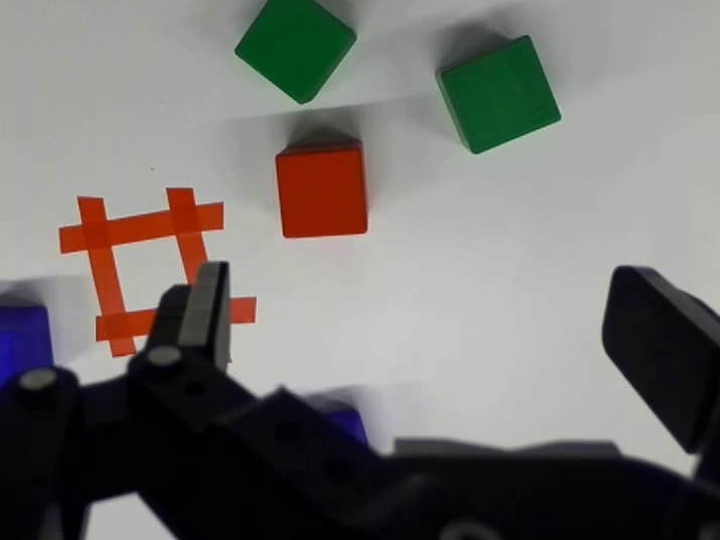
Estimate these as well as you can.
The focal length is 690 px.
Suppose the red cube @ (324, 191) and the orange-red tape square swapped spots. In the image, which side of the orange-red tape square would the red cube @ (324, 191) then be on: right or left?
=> left
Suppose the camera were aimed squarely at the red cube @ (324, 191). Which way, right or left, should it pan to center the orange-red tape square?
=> left
